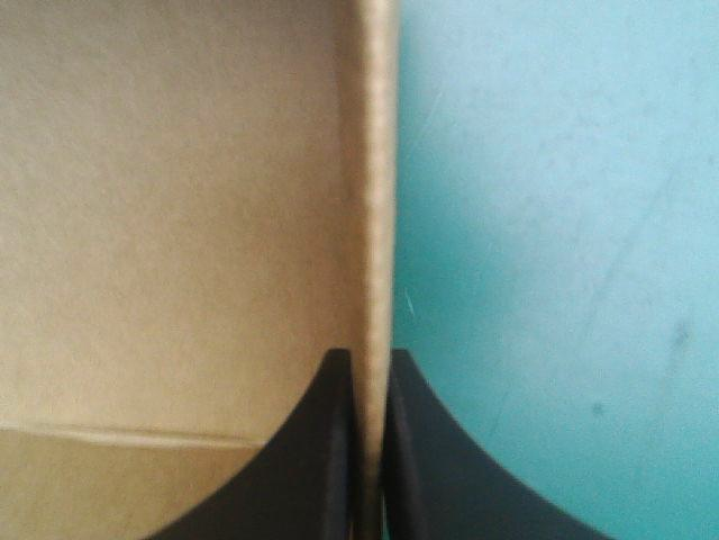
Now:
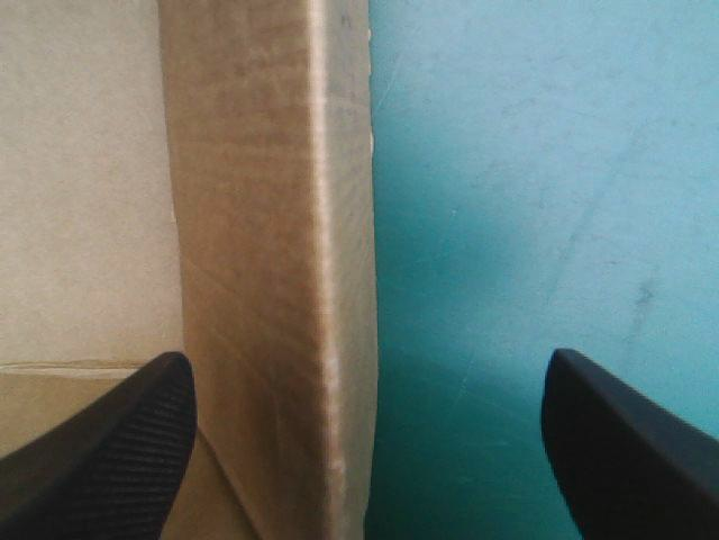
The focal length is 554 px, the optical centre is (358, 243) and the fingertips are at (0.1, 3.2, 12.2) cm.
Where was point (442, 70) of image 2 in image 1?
[480, 104]
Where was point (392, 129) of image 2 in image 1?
[430, 163]
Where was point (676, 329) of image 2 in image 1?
[713, 371]
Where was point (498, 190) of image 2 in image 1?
[534, 226]
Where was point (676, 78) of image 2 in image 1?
[713, 115]
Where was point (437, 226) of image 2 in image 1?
[473, 261]
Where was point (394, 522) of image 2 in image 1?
out of view
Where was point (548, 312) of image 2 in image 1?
[583, 350]
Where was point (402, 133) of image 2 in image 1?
[441, 166]
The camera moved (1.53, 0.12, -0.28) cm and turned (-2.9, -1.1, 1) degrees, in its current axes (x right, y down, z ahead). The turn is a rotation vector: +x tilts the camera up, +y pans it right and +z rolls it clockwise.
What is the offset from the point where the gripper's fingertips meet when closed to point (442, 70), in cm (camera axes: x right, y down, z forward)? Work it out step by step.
In image 1: (480, 104)
Lens distortion: small
Corrected for the turn = (480, 104) rotated by (2.9, 1.1, -1) degrees = (490, 71)
Parallax in x = 490 - 442 = 48 px
Pixels from centre = 490 - 358 = 132 px
Depth = (focal length · move right - pixels from centre · move ahead) / parallax = (554 · 1.53 - 132 · (-0.28)) / 48 = (847.62 - (-36.96)) / 48 = 884.58 / 48 = 18.4 cm
Right of the camera = (x - centre x) · depth / focal length = (442 - 358) · 18.4 / 554 = 2.8 cm
Down from the camera = (y - centre y) · depth / focal length = (70 - 243) · 18.4 / 554 = -5.7 cm
From the fingertips = (right, down, depth) - fingertips = (2.8, -5.7, 18.4) - (0.1, 3.2, 12.2) = (2.7, -8.9, 6.2) cm
Would the fingertips close on that exact spot? no
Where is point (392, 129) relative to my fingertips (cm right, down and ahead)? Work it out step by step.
In image 1: (430, 163)
Lens distortion: small
Corrected for the turn = (430, 163) rotated by (2.9, 1.1, -1) degrees = (440, 133)
Parallax in x = 440 - 392 = 48 px
Pixels from centre = 440 - 358 = 82 px
Depth = (focal length · move right - pixels from centre · move ahead) / parallax = (554 · 1.53 - 82 · (-0.28)) / 48 = (847.62 - (-22.96)) / 48 = 870.58 / 48 = 18.1 cm
Right of the camera = (x - centre x) · depth / focal length = (392 - 358) · 18.1 / 554 = 1.1 cm
Down from the camera = (y - centre y) · depth / focal length = (129 - 243) · 18.1 / 554 = -3.7 cm
From the fingertips = (right, down, depth) - fingertips = (1.1, -3.7, 18.1) - (0.1, 3.2, 12.2) = (1.0, -6.9, 5.9) cm
Would the fingertips close on that exact spot? no
